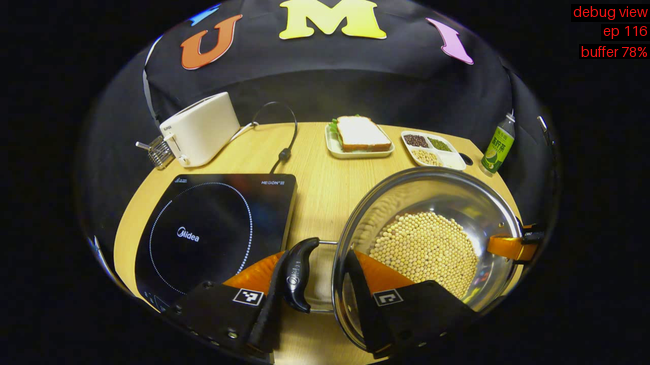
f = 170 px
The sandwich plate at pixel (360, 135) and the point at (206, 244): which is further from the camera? the sandwich plate at pixel (360, 135)
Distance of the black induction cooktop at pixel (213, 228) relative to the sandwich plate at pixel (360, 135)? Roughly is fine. roughly 0.31 m
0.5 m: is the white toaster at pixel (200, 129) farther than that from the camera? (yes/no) no
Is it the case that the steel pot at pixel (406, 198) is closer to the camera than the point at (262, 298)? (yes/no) no
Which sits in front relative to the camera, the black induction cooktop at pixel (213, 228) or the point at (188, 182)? the black induction cooktop at pixel (213, 228)
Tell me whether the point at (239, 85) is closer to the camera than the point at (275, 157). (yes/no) no
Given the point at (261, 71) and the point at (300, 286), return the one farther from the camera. the point at (261, 71)
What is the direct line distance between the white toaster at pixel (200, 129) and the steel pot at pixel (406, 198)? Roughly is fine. roughly 0.42 m
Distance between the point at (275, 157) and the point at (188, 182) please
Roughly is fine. roughly 0.19 m
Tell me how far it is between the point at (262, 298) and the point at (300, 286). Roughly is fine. roughly 0.04 m
